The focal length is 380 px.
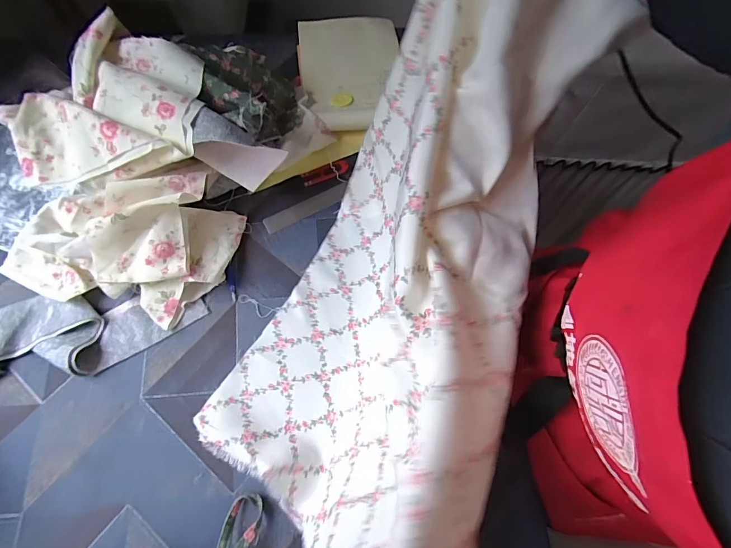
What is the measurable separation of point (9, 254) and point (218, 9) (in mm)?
760

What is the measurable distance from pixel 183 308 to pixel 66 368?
153mm

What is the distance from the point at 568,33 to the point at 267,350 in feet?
1.598

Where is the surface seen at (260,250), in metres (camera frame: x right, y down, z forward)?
(-0.158, -0.035, 0.580)

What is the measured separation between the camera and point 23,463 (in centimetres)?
47.0

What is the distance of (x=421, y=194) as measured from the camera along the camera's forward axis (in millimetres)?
366

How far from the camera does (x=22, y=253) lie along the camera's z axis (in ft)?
1.785

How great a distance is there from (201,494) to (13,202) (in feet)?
1.686

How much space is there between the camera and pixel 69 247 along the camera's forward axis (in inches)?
19.80

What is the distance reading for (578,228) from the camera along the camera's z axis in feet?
3.572

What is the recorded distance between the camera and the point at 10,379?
1.649 feet

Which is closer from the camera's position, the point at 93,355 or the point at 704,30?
the point at 704,30

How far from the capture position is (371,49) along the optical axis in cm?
70.8

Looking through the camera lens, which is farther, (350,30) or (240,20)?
(240,20)

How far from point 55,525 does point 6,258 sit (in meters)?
0.359

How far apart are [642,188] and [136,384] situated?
1.185 meters

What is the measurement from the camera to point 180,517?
0.462m

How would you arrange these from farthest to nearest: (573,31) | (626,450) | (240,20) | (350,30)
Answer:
(240,20), (350,30), (573,31), (626,450)

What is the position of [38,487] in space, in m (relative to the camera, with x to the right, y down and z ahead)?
(-0.393, 0.257, 0.461)

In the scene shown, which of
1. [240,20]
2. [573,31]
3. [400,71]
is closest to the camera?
[573,31]

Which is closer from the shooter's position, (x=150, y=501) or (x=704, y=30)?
(x=704, y=30)

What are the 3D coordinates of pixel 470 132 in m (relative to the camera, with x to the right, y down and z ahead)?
(0.102, -0.138, 0.373)

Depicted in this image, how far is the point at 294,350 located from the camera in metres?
0.532
